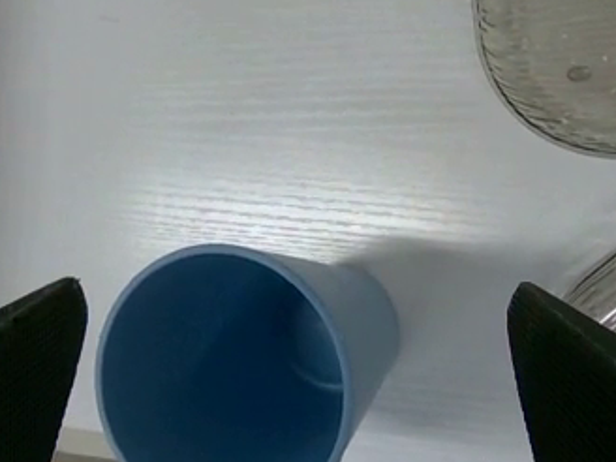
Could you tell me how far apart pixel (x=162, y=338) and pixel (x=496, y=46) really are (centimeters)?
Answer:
18.8 centimeters
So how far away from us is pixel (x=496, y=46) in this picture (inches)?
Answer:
12.6 inches
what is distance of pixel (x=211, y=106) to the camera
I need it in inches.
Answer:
14.4 inches
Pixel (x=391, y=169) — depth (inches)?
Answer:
13.3 inches
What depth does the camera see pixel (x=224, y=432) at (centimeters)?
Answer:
27.6 centimeters
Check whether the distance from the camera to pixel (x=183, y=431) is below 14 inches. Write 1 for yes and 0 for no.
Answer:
1
